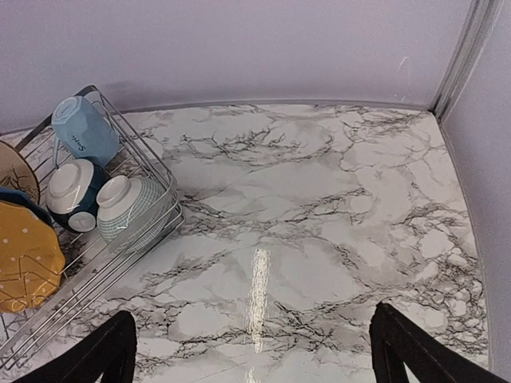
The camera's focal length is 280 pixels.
Which side of the gripper, right or left, faces toward the pale blue mug in the camera image?
Answer: Left
If someone blew on the plate seen at (33,261) from the side facing the middle of the photo, which way would it drift in the image, right or left?
Answer: Left
Would you disagree or agree with calling it a mistake to say the pale blue mug is left of the gripper from the camera's view?
Answer: Disagree
